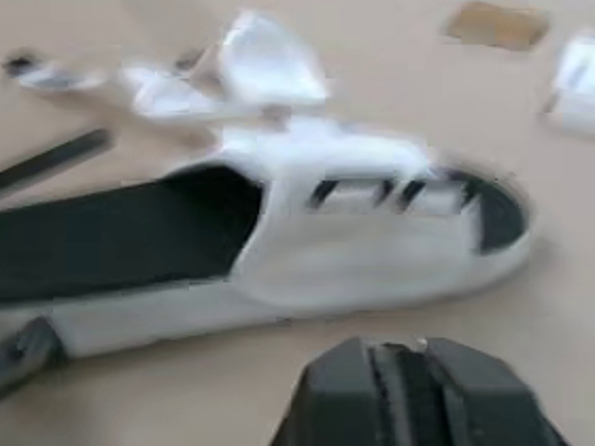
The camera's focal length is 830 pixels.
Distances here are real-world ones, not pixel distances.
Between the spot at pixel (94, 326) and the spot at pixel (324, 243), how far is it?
approximately 3.4 inches
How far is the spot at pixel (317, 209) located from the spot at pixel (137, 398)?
approximately 3.6 inches
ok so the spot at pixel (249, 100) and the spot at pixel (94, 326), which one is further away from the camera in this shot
the spot at pixel (249, 100)
